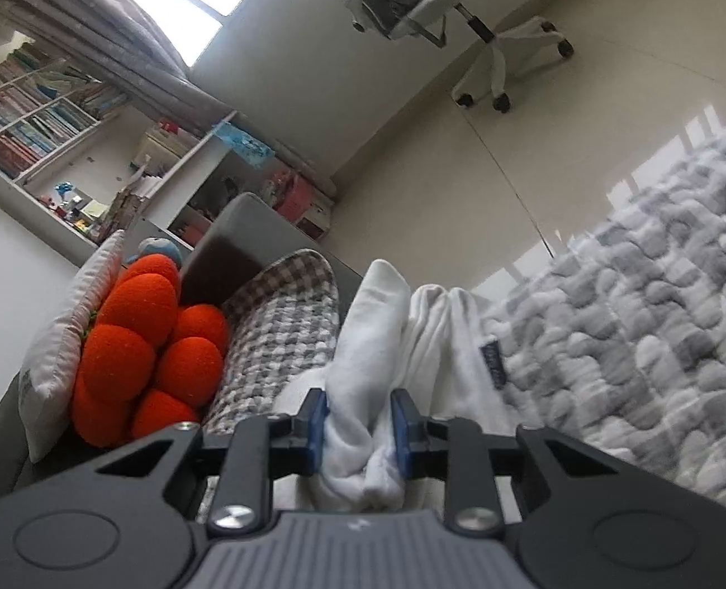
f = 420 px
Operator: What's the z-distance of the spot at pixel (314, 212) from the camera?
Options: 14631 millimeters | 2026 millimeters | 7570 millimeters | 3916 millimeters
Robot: 2026 millimeters
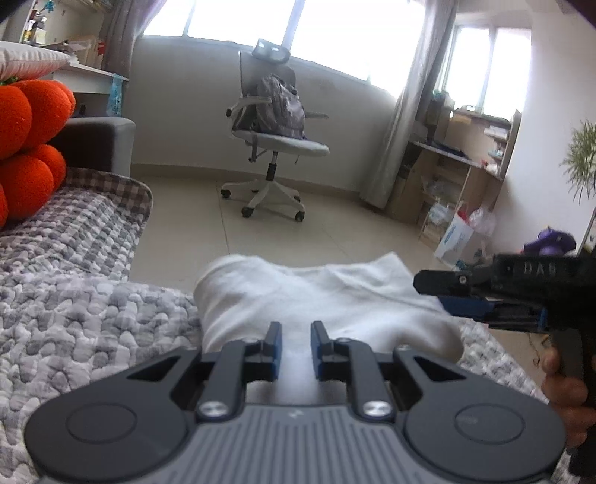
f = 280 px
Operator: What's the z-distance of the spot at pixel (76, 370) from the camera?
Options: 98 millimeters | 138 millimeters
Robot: 138 millimeters
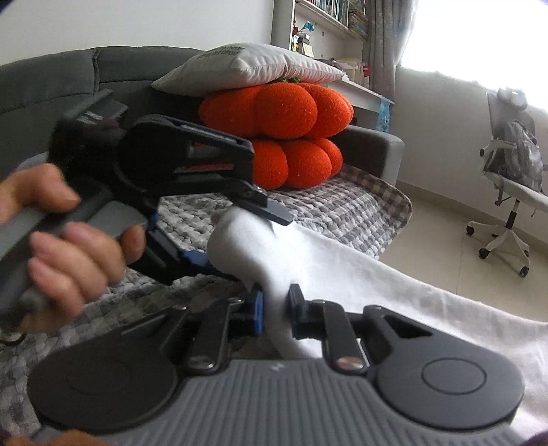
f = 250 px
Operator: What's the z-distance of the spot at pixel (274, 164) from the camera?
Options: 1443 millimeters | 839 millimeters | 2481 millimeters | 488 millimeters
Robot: 488 millimeters
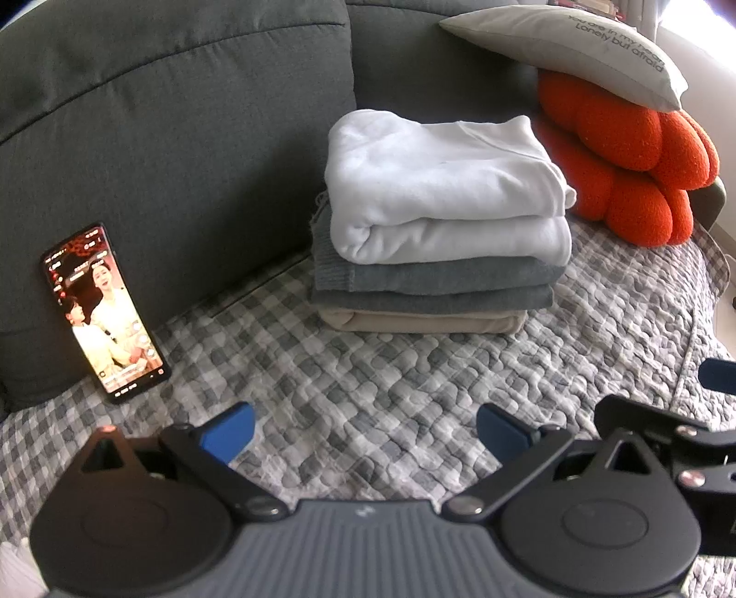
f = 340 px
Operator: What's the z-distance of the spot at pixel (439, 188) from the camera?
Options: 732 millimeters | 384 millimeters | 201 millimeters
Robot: 201 millimeters
